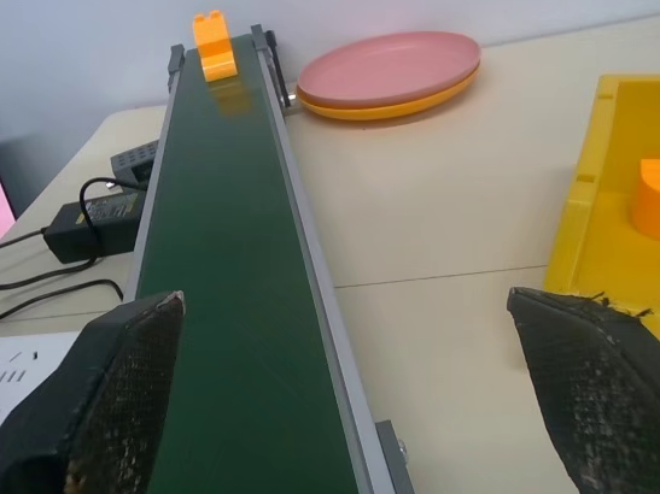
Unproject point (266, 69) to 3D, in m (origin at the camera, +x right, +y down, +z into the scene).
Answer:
(-0.068, -0.189, 0.511)

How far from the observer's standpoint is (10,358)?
0.301 m

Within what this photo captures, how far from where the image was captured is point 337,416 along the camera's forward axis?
16.7cm

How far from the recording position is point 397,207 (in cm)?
39.0

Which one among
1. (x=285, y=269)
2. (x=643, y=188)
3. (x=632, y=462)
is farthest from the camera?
(x=643, y=188)

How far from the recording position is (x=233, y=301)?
0.225 metres

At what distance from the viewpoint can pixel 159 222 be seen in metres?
0.295

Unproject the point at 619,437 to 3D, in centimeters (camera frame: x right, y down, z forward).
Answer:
(4.1, 2.8, 6.9)

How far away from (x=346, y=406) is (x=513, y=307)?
8.7 cm

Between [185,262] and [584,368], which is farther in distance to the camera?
[185,262]

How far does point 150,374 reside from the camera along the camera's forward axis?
7.9cm

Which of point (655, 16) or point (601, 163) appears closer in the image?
point (601, 163)

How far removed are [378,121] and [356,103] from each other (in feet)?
0.129

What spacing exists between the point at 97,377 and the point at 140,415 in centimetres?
1.4

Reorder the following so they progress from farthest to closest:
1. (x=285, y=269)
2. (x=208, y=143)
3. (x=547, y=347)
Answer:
(x=208, y=143) > (x=285, y=269) > (x=547, y=347)

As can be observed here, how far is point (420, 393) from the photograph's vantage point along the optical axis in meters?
0.254

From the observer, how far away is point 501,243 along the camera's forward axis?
0.330m

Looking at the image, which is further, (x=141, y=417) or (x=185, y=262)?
(x=185, y=262)

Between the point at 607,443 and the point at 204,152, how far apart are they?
13.60 inches

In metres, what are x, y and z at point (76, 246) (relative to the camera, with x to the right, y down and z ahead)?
(-0.219, -0.001, 0.403)

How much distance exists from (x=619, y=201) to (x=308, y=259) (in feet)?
0.739

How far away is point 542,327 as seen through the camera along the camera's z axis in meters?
0.090

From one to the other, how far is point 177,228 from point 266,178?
0.066 meters
